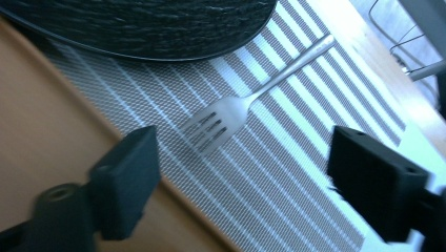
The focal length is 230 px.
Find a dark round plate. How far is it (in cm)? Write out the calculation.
Pixel: (147, 21)
Edge pixels: (33, 30), (260, 30)
Apparent size = 260 - 33 = 227 px
Real size ≈ 12.3 cm
Depth = focal length * real size / apparent size = 230 * 12.3 / 227 = 12.5 cm
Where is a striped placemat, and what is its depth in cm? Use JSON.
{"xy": [295, 172], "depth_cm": 16.0}
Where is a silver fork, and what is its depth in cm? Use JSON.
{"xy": [219, 121], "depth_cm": 14.4}
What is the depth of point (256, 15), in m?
0.161
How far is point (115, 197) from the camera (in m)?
0.062
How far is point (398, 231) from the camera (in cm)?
6.7
